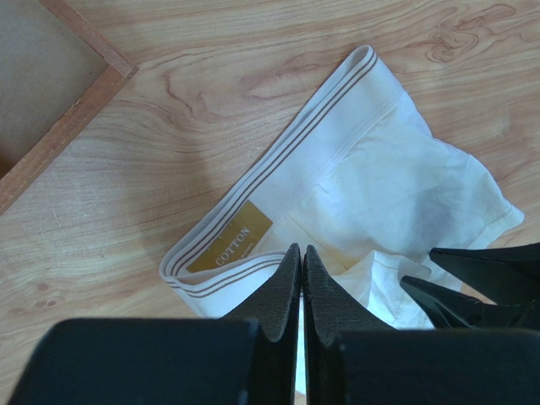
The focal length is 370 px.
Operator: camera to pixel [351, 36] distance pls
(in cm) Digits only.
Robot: 22.0
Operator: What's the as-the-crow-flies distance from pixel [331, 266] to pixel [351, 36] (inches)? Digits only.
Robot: 6.1
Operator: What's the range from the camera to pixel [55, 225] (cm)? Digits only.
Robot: 20.6
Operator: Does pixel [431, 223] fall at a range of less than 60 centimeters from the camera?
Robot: Yes.
